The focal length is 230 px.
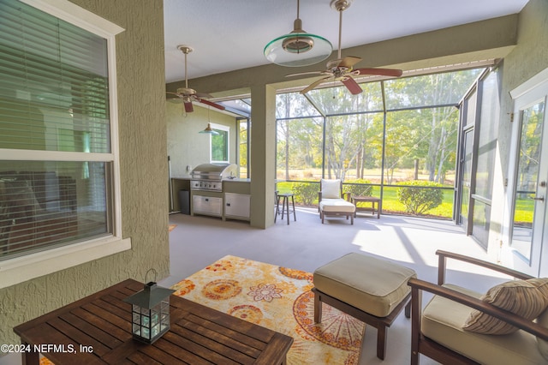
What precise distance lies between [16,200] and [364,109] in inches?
278

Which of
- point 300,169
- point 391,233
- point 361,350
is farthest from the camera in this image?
point 300,169

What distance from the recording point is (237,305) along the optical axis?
2148mm

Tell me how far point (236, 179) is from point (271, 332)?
14.4 ft

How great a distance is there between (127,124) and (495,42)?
4.44 metres

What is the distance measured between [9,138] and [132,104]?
2.97 feet

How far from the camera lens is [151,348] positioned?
109 cm

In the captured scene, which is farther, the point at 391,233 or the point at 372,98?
the point at 372,98

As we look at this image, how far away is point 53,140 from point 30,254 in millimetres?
845

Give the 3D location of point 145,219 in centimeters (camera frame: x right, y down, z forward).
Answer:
(-133, 38, 241)

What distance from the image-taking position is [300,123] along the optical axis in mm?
7918

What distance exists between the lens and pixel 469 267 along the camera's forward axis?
117 inches

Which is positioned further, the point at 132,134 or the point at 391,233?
the point at 391,233

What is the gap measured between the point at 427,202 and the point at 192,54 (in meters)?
6.70

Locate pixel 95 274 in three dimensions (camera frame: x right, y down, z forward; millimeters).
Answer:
(-1538, 793, 2010)

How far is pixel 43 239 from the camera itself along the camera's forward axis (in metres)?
1.75

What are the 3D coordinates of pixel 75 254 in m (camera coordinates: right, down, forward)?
(-1.59, 0.57, 1.87)

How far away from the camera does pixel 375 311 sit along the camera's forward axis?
1545 millimetres

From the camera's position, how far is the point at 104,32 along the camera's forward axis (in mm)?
1988

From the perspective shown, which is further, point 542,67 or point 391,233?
point 391,233

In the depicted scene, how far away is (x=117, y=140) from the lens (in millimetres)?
2127

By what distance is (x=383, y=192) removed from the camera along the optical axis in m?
6.57

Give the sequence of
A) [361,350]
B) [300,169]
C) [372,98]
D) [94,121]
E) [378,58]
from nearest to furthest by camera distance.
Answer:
[361,350]
[94,121]
[378,58]
[372,98]
[300,169]
